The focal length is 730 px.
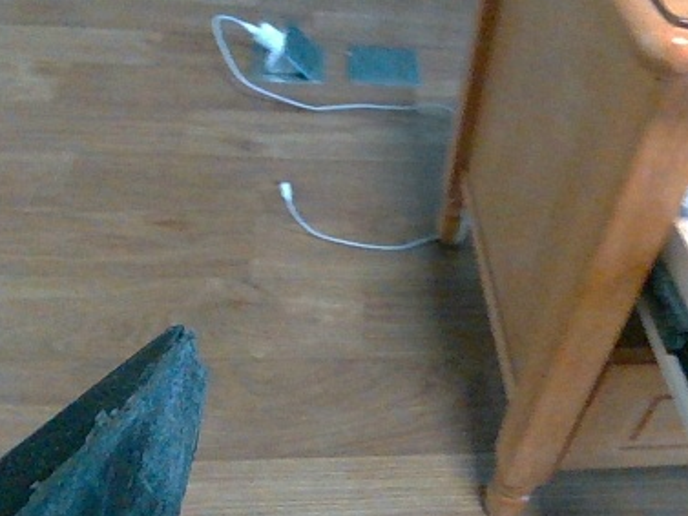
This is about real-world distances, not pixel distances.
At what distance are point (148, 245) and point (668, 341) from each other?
66.1cm

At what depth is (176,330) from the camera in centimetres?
10.0

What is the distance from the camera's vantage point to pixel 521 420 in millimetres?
545

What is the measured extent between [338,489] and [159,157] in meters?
0.535

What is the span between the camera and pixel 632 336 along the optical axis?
44.8 cm

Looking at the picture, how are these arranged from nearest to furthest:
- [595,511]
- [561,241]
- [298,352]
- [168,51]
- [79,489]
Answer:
[79,489] < [561,241] < [595,511] < [298,352] < [168,51]

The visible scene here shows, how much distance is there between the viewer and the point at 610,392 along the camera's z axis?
492 mm

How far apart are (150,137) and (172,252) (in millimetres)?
227

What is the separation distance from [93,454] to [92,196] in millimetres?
926

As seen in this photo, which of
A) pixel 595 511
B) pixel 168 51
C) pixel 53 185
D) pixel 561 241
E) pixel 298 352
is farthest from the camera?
pixel 168 51

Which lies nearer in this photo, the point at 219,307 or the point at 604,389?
the point at 604,389

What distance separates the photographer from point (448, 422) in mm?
742

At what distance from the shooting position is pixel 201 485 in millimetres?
690

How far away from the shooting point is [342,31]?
1272 millimetres

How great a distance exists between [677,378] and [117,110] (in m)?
0.902

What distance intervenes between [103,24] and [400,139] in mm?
553

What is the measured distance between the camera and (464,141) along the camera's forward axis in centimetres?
78.9

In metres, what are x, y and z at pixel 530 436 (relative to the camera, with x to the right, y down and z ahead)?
(0.139, 0.133, 0.539)

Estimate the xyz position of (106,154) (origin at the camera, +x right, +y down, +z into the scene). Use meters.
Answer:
(-0.317, -0.141, 1.009)

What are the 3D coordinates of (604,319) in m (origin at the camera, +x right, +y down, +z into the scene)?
(0.158, 0.038, 0.431)

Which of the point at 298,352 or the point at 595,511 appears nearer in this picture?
the point at 595,511

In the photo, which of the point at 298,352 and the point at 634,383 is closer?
the point at 634,383

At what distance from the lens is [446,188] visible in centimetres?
84.9
